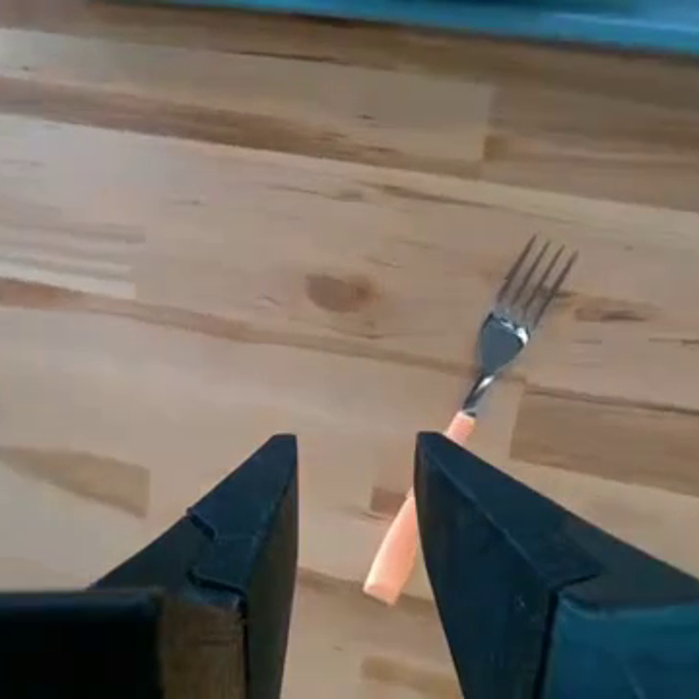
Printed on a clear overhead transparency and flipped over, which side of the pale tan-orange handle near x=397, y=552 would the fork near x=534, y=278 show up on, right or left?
left
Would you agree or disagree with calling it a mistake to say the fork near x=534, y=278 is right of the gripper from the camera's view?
disagree
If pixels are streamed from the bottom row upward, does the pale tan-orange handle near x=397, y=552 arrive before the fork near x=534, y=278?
yes
